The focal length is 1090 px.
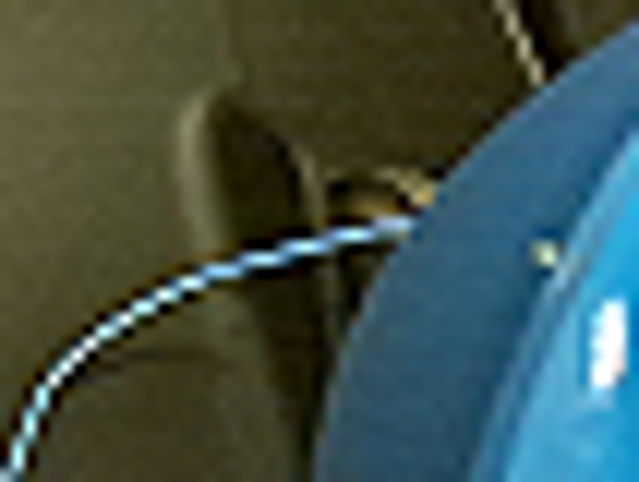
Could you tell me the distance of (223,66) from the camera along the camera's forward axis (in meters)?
0.480

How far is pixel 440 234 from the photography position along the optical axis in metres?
0.136

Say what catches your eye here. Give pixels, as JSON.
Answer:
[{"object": "thin blue cable", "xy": [90, 355]}]

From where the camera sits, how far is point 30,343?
41.3 cm

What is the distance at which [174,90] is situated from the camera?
1.532ft

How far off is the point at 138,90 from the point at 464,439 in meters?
0.363

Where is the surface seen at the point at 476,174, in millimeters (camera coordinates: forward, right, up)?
(142, 19, 9)

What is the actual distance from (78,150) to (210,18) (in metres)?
0.092

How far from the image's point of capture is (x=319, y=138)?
536mm

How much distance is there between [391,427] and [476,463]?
0.015 metres

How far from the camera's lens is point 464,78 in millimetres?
593

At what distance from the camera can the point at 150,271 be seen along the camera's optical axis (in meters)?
0.440

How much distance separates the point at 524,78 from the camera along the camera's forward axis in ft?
1.986

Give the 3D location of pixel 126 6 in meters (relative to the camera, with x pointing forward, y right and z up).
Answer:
(0.469, -0.085, 0.104)
